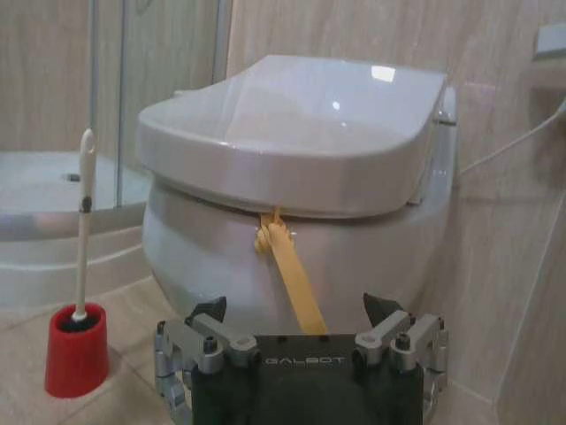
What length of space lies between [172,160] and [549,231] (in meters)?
0.831

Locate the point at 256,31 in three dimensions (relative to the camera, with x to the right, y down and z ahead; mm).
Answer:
(-88, -457, 938)

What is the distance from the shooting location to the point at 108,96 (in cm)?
80.2

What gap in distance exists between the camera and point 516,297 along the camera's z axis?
696 mm

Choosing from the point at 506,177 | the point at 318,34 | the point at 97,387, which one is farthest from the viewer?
the point at 318,34

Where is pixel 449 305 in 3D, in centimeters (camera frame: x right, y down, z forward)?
(44.7, 17.6, 76.3)

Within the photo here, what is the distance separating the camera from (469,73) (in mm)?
723

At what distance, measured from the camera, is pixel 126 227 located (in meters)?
0.922

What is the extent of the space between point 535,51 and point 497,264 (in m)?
0.367

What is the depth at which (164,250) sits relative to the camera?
11.52 inches

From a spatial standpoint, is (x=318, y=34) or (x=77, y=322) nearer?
(x=77, y=322)

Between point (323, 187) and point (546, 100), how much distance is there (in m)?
0.732

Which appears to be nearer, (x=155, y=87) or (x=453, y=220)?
(x=453, y=220)

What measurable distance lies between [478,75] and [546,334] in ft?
1.538

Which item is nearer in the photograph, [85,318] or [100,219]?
[85,318]

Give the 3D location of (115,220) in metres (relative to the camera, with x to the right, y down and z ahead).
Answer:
(-0.515, 0.006, 0.884)

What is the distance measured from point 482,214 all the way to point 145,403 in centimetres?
82.6

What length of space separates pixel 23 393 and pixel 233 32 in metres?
0.889

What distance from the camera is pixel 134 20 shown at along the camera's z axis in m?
0.811

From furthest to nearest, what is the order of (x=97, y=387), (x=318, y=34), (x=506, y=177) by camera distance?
(x=318, y=34) → (x=506, y=177) → (x=97, y=387)

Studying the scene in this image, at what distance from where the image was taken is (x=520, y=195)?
2.241 ft

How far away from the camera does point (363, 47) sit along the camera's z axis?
812mm

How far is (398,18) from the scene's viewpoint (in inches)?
30.43
